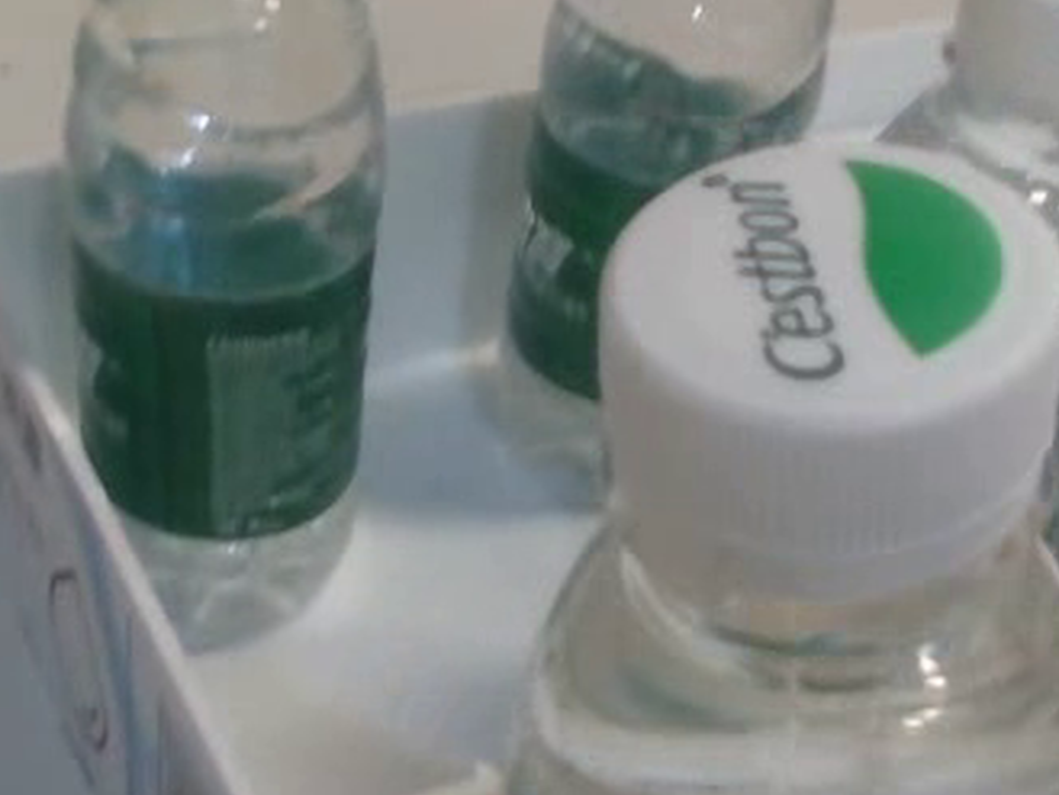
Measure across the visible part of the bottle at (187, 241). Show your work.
Actual size ≈ 5.6 cm
Edges: (72, 241), (371, 241)
Apparent size = 371 - 72 = 299 px
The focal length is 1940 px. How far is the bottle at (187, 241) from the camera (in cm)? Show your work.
Depth = focal length · actual size / apparent size = 1940 · 5.6 / 299 = 36.3 cm
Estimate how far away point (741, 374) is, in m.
0.13
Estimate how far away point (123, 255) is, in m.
0.36
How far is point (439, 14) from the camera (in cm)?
64.6
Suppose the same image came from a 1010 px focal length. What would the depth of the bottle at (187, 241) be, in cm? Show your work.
Depth = focal length · actual size / apparent size = 1010 · 5.6 / 299 = 18.9 cm
